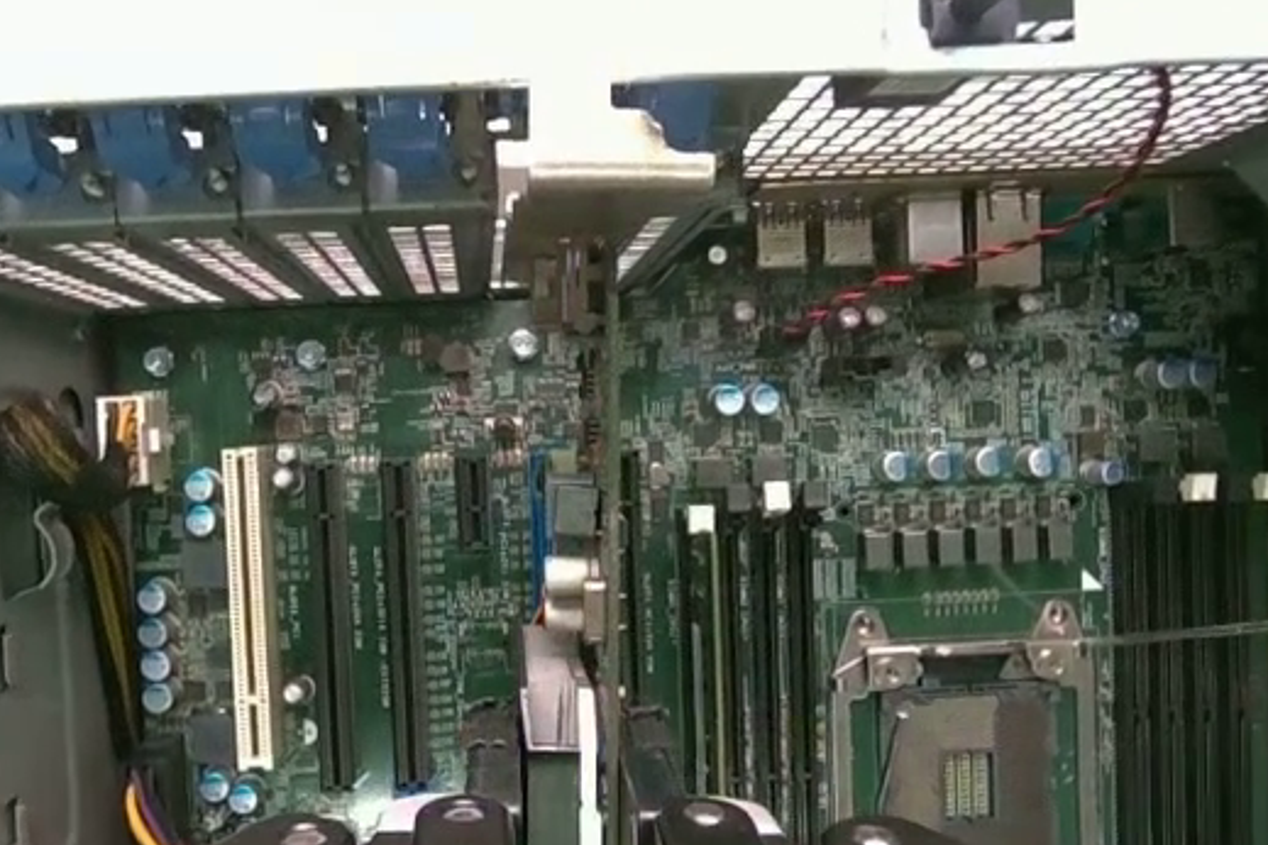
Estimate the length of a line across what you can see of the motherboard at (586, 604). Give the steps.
Physical span ~ 30.1 cm
Endpoints: (140, 642), (1221, 550)
Span in pixels = sqrt((1221 - 140)**2 + (642 - 550)**2) = 1085 px
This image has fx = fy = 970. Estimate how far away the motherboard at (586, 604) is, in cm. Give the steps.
Distance = focal length * physical span / span in pixels = 970 * 30.1 / 1085 = 26.9 cm
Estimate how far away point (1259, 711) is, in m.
0.272
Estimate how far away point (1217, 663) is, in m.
0.271
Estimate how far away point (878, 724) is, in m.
0.269
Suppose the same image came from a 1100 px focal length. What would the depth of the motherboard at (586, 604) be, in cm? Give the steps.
Distance = focal length * physical span / span in pixels = 1100 * 30.1 / 1085 = 30.5 cm
